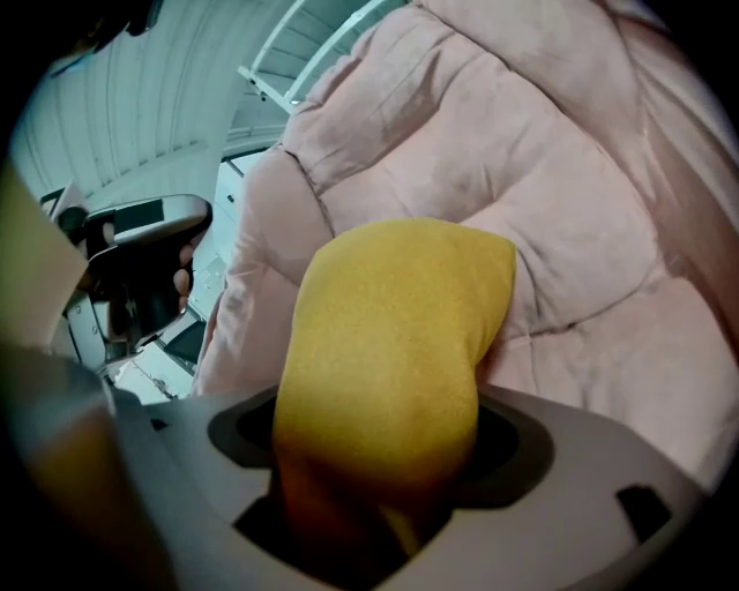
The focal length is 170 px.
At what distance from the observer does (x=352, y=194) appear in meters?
0.24

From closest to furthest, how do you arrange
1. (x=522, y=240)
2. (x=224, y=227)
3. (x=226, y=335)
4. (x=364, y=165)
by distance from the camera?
(x=522, y=240) → (x=226, y=335) → (x=364, y=165) → (x=224, y=227)

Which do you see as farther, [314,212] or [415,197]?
[314,212]

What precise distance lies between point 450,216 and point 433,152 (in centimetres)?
8.2

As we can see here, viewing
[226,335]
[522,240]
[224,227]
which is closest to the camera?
[522,240]

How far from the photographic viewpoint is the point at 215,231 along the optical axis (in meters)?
2.97

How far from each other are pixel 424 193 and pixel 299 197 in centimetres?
20.9

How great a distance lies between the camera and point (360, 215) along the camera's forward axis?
239mm

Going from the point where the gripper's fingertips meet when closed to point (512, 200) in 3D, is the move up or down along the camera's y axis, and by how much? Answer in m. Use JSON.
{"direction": "up", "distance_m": 0.150}

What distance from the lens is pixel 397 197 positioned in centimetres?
20.7

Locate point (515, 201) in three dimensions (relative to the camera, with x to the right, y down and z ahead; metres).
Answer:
(0.143, -0.095, 0.132)

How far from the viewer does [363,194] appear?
0.774 feet

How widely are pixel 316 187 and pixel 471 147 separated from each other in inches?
9.82

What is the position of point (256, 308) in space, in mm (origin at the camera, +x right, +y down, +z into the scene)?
(-155, 18, 210)

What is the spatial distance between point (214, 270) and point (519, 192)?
12.597 ft

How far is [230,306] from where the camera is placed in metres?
0.21

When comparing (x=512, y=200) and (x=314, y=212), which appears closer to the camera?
(x=512, y=200)

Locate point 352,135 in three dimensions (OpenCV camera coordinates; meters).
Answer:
(-0.029, -0.235, 0.201)

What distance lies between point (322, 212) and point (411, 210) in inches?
6.23

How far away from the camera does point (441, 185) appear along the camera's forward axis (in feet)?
0.57

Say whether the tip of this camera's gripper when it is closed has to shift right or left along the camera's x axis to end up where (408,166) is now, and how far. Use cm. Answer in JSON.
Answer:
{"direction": "right", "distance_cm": 5.4}

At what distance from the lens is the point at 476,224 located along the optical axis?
0.17m

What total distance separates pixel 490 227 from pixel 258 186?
0.39 meters

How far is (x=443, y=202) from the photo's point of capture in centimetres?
18.3

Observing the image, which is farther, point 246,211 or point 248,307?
point 246,211

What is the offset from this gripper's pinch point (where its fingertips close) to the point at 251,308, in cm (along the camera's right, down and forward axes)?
(-15.3, -3.6, 9.6)

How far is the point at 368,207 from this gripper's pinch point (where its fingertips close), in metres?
0.22
